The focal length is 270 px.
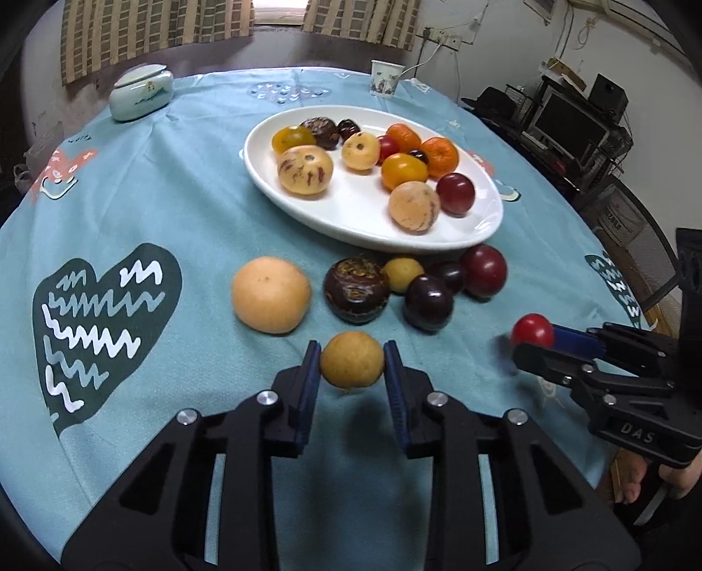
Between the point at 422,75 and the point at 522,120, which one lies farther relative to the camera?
the point at 522,120

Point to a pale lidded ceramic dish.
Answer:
[141, 92]

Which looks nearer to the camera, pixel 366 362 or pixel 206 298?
pixel 366 362

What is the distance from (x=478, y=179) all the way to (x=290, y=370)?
281 millimetres

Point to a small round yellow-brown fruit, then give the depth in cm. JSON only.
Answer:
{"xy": [352, 359], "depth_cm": 10.7}

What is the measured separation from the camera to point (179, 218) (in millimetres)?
182

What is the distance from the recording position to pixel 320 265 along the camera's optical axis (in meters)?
0.180

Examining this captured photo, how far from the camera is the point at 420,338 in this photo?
161 millimetres

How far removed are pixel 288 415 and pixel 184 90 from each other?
2.052 feet

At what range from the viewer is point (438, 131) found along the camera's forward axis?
394 millimetres

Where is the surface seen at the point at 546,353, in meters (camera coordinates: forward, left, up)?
(0.115, -0.107, -0.041)

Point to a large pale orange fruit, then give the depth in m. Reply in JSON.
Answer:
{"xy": [271, 294], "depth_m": 0.132}

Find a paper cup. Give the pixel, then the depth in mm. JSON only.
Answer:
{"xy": [386, 78], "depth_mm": 449}

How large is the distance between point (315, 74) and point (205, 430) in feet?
2.299

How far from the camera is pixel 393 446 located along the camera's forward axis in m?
0.117

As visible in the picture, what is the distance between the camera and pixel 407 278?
16.7cm

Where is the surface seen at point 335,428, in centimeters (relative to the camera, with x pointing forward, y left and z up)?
(11.9, 0.8, -7.4)

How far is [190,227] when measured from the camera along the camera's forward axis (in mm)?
178

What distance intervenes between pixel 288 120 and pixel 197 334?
0.801 ft

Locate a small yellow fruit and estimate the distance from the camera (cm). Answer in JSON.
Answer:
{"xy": [402, 275], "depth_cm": 16.8}

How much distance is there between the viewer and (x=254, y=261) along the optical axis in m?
0.143

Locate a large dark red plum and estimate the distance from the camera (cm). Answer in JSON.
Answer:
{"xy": [484, 271], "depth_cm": 16.8}
